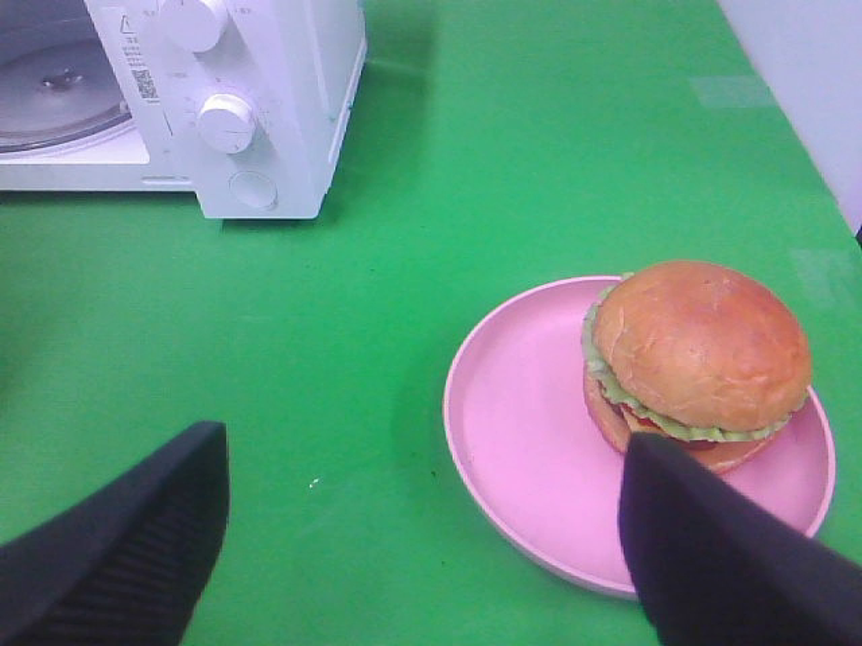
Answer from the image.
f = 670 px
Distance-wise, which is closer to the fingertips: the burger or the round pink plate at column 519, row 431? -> Go with the burger.
